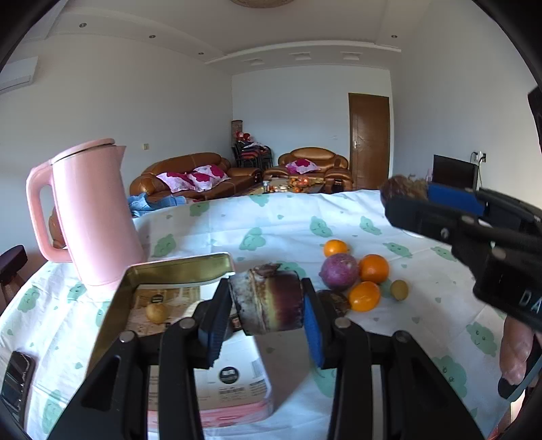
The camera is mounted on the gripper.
If I drew a straight line from the printed sheet at (233, 379) to the open tin at (176, 271), how long would it be? Tell me briefly. Roughly 0.17 m.
How far off is the point at (282, 132) from the point at (224, 188)? Tell me briefly. I'd say 2.27 m.
how far away is the printed sheet at (233, 379) from the camera in this shot
Tell me briefly. 0.15 m.
